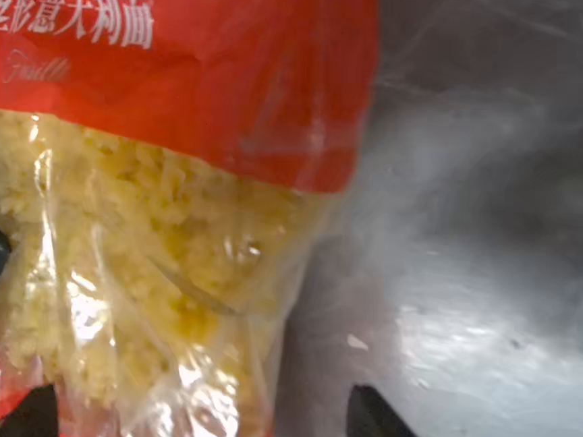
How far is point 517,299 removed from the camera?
133mm

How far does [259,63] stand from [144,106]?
0.03m

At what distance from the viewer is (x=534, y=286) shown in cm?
13.1

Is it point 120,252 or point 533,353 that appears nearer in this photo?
point 120,252

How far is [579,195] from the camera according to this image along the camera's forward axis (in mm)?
120

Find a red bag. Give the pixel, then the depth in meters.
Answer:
[165,40], 0.097 meters

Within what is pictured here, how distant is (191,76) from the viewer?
9.6cm

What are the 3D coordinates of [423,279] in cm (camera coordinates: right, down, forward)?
(3.5, 1.5, 14.2)

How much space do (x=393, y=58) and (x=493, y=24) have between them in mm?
23

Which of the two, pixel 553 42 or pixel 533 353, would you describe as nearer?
pixel 553 42

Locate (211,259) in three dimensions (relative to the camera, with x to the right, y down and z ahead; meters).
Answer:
(-0.020, 0.009, 0.110)

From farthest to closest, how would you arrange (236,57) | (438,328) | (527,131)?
(438,328), (527,131), (236,57)

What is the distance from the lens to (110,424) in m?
0.13

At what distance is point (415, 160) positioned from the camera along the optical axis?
0.433 ft

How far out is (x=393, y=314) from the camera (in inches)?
5.84

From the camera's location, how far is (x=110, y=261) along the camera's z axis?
116mm

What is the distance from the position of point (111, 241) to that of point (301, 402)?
0.09 m

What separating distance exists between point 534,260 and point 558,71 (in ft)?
0.14
